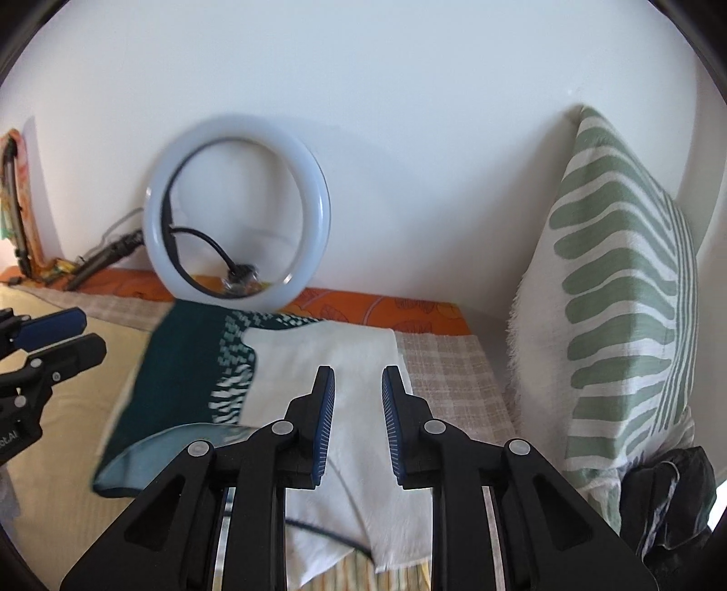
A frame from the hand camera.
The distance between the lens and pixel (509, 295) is 45.9 centimetres.
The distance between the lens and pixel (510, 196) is 33.9 centimetres.
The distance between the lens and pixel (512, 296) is 45.9 centimetres.
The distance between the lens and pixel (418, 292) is 44.3 centimetres.
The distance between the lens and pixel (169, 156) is 23.1 centimetres.
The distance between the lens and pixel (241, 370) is 20.2 centimetres.
